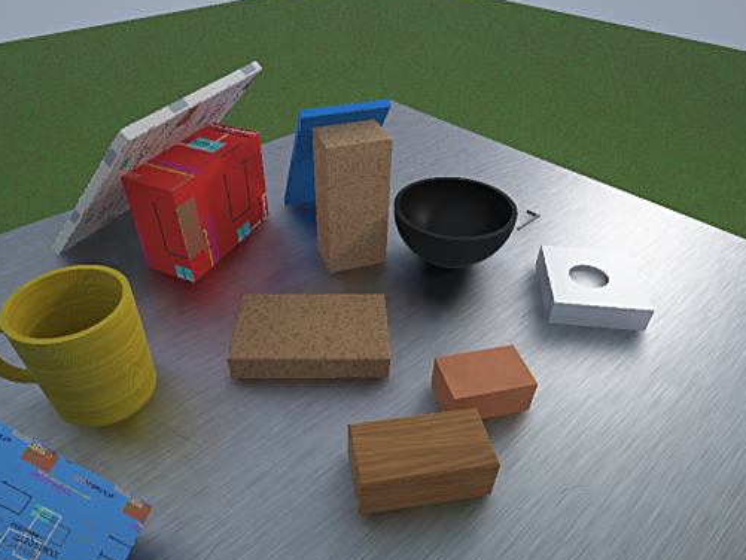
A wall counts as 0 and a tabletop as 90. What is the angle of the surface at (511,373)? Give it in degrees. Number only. 90
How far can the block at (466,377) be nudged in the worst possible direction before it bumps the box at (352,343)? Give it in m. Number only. 0.030
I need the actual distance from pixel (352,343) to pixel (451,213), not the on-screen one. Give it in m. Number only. 0.201
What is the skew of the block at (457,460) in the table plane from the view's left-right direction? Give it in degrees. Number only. 11
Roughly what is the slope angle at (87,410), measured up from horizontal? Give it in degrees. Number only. 87
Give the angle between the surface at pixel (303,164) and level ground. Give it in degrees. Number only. 53
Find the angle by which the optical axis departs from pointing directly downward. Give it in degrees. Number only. 52
